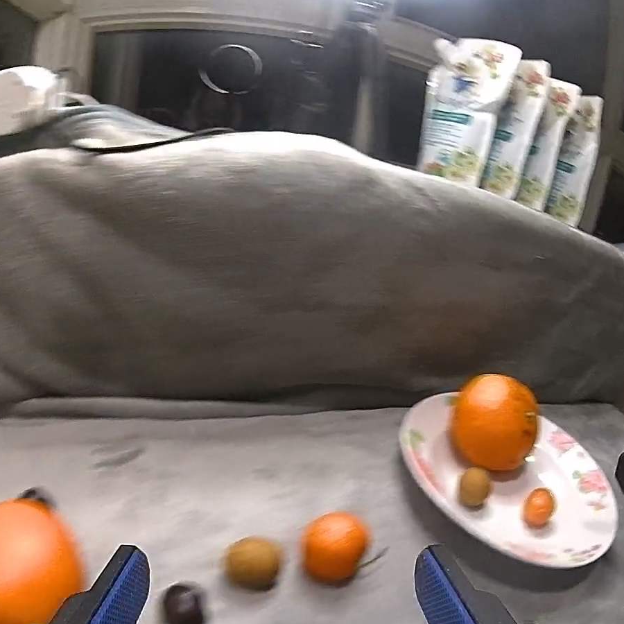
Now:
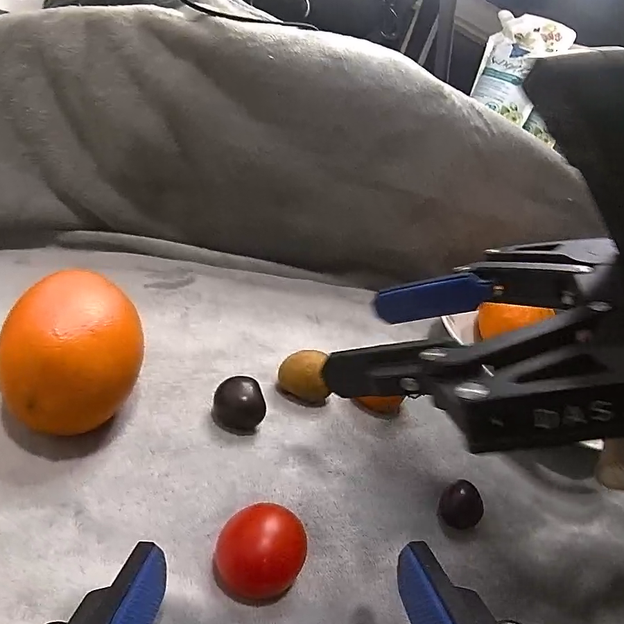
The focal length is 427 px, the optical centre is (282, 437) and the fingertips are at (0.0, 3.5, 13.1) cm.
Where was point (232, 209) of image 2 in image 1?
[171, 361]
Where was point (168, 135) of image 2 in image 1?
[87, 299]
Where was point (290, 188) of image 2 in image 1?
[223, 332]
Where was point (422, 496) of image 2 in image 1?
out of view
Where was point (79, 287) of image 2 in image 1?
[9, 530]
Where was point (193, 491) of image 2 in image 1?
out of view
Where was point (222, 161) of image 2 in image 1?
[146, 317]
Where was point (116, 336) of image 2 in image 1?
[52, 576]
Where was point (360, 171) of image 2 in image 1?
[293, 297]
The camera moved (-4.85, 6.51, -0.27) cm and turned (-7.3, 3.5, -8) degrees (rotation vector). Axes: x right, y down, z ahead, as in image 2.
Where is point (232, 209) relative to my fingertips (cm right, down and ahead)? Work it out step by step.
Match in image 1: (171, 361)
Lens distortion: large, but it mostly cancels out here
With the camera's turn undone = (171, 361) rotated by (7.3, -3.5, 8) degrees = (155, 284)
Disparity in x = 155 − 232 = -77 px
Pixels from centre = 155 − 282 = -127 px
Depth = (focal length × move right − pixels from centre × move ahead) / disparity = (427 × (-4.85) − (-127) × (-0.27)) / (-77) = (-2070.95 − 34.29) / (-77) = -2105.24 / (-77) = 27.3 cm
Right of the camera ≈ -3.6 cm
Down from the camera ≈ -16.3 cm
From the fingertips = (right, down, depth) − fingertips = (-3.6, -16.3, 27.3) − (0.0, 3.5, 13.1) = (-3.6, -19.8, 14.2) cm
Would closing now pinch that exact spot? no
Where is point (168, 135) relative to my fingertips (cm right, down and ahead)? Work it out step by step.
Match in image 1: (87, 299)
Lens distortion: large, but it mostly cancels out here
With the camera's turn undone = (87, 299) rotated by (7.3, -3.5, 8) degrees = (70, 200)
Disparity in x = 70 − 168 = -98 px
Pixels from centre = 70 − 282 = -212 px
Depth = (focal length × move right − pixels from centre × move ahead) / disparity = (427 × (-4.85) − (-212) × (-0.27)) / (-98) = (-2070.95 − 57.24) / (-98) = -2128.19 / (-98) = 21.7 cm
Right of the camera ≈ -7.3 cm
Down from the camera ≈ -19.4 cm
From the fingertips = (right, down, depth) − fingertips = (-7.3, -19.4, 21.7) − (0.0, 3.5, 13.1) = (-7.3, -22.9, 8.6) cm
Would closing now pinch that exact spot? no
